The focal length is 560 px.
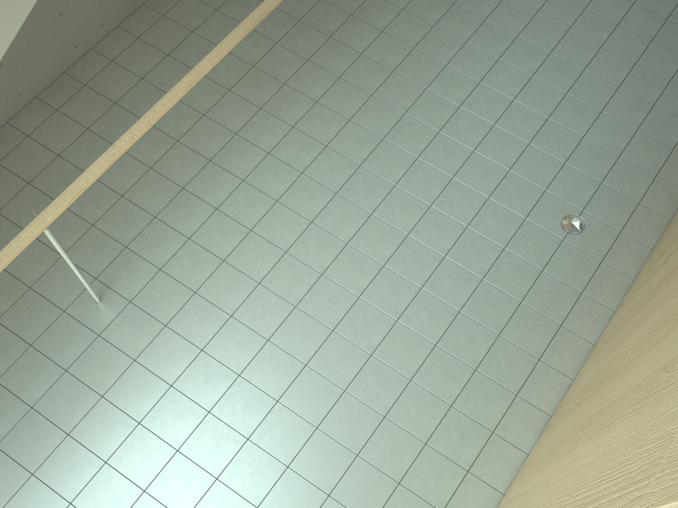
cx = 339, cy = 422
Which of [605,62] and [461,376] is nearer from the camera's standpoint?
[461,376]

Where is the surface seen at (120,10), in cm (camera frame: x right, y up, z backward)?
(-183, 345, -472)

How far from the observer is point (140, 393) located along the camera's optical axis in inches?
148

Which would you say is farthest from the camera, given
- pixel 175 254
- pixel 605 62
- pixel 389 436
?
pixel 605 62

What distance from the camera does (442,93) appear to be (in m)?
4.62

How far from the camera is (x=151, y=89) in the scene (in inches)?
180

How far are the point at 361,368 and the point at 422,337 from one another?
49 centimetres

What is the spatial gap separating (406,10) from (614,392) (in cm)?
423

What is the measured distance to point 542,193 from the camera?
14.2ft

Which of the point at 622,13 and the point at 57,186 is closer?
the point at 57,186

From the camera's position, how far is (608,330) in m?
3.79

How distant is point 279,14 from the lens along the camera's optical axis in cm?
486

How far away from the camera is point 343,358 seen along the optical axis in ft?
12.7

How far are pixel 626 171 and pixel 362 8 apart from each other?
8.74ft

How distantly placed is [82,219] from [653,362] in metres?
3.90

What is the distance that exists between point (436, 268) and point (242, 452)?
1937 mm

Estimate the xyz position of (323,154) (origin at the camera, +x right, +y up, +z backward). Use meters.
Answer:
(-0.12, 2.10, -4.40)

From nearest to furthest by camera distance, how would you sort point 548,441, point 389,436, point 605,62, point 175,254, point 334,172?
point 548,441 < point 389,436 < point 175,254 < point 334,172 < point 605,62

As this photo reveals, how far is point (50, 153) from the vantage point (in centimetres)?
434

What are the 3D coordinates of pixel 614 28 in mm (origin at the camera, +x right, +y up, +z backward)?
(2402, 3430, -4899)

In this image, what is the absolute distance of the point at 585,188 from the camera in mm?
4359

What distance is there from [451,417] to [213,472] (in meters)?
1.60

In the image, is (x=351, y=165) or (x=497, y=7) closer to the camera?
(x=351, y=165)
